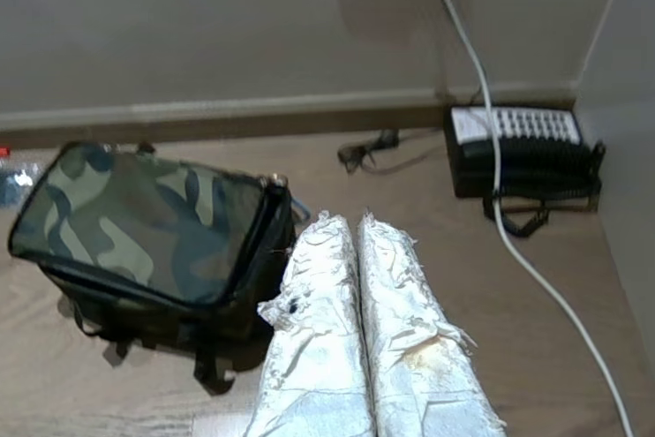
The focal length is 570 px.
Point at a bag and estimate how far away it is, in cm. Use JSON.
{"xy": [154, 234], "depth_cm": 69.9}
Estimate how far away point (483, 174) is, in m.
0.865
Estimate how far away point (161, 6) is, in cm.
80.6
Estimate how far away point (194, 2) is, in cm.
80.1
